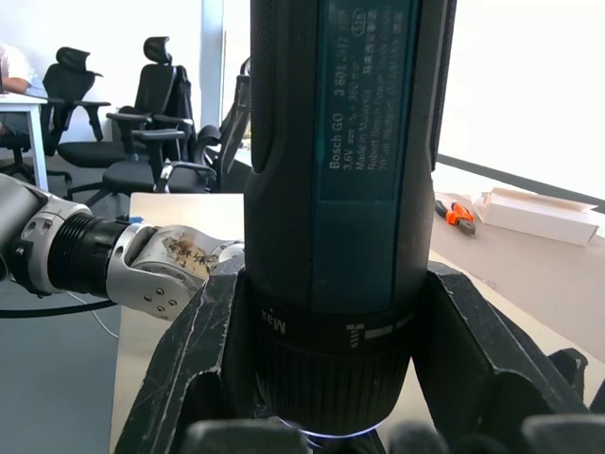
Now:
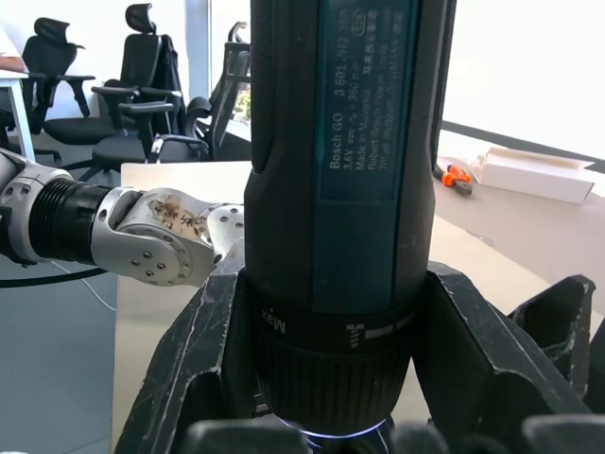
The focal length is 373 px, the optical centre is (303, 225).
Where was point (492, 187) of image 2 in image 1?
[495, 227]
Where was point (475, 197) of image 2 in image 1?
[478, 236]
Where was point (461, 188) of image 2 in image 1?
[465, 227]
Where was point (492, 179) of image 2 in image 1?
[496, 219]
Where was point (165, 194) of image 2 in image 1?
[180, 231]
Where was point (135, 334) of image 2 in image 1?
[138, 370]
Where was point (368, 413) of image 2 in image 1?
on the gripper
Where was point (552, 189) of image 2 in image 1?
[556, 231]
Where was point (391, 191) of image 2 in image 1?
on the gripper
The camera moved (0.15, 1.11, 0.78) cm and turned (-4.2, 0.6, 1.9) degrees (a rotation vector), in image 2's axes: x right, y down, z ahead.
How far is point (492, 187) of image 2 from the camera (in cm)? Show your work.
Same point in image 1: (495, 227)
Lens distortion: small
With the camera's turn undone = (495, 227) rotated by (4.2, -0.6, -1.9) degrees = (490, 193)
Disparity in y = 193 − 187 = 6 px, too small to triangulate
Estimated depth ≈ 69.8 cm
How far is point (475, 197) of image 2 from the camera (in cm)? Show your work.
Same point in image 1: (478, 236)
Lens distortion: small
With the camera's turn undone = (478, 236) rotated by (4.2, -0.6, -1.9) degrees = (473, 203)
Disparity in y = 203 − 197 = 6 px, too small to triangulate
Estimated depth ≈ 64.0 cm
